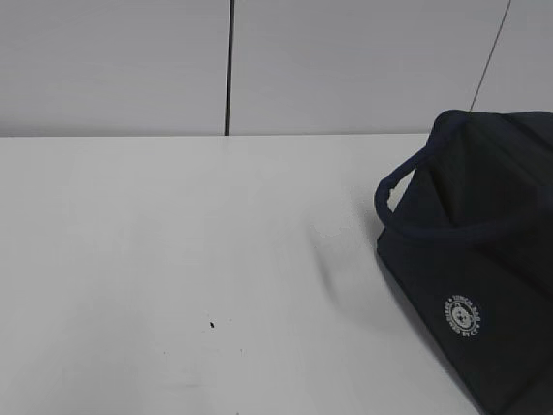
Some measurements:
- How broad is the round white logo @ column 461, row 316?
- About 3.4 cm
- Tell me the distance from the viewpoint to the round white logo @ column 461, row 316.
- About 37.6 cm
